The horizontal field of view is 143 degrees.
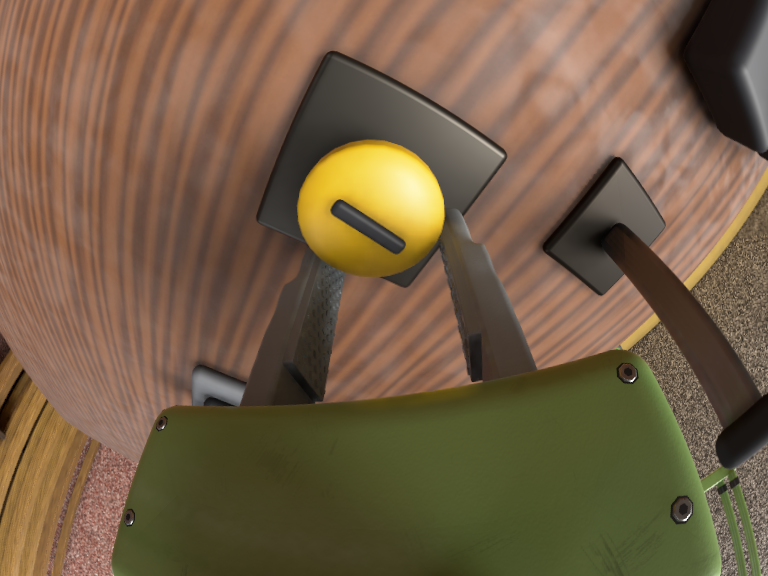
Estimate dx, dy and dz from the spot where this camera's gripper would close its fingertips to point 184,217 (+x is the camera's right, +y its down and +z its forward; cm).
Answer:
(-11.4, -1.3, 0.2)

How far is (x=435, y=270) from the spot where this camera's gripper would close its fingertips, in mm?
40

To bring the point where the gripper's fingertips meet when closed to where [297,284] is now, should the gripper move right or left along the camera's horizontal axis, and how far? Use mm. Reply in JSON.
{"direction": "left", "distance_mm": 32}

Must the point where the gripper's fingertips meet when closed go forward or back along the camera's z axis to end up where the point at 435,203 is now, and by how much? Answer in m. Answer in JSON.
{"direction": "back", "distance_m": 0.046}

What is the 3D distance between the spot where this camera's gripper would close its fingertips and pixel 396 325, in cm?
7.3

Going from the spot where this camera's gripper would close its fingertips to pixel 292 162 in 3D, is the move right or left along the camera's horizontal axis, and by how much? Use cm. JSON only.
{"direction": "left", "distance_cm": 4.1}

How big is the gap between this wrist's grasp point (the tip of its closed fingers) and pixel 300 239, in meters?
0.043

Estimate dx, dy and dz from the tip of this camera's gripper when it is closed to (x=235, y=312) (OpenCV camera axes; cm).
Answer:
(-10.2, 4.3, 4.7)

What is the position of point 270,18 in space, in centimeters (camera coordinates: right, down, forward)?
(-4.7, -11.1, 8.6)

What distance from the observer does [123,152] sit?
116 millimetres

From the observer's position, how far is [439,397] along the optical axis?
4.7 cm

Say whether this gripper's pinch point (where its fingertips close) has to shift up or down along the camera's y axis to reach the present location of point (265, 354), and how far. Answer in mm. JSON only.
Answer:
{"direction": "down", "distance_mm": 46}

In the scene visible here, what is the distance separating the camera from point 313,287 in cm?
10.4

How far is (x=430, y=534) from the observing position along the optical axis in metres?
0.030

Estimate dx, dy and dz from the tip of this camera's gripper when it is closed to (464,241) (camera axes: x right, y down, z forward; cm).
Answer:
(2.6, 1.1, -4.3)

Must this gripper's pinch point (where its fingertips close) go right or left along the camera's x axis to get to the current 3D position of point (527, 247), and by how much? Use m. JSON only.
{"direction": "right", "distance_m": 0.078}

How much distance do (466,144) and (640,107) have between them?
0.104 metres

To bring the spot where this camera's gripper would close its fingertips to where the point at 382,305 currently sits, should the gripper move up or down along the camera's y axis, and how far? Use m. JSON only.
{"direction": "down", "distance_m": 0.037}

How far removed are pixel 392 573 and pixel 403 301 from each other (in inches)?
6.27

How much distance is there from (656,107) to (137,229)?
1.019ft
